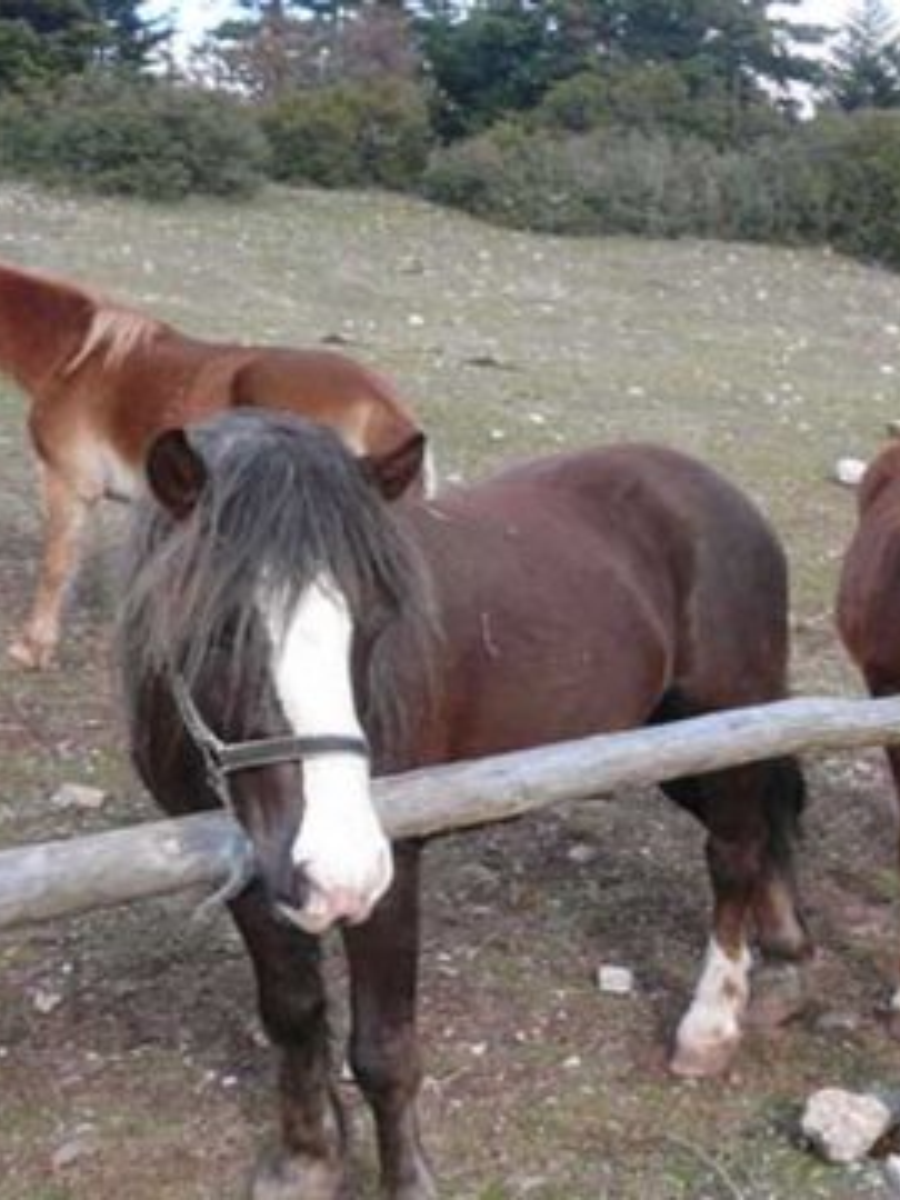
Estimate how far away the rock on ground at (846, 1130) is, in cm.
364.3
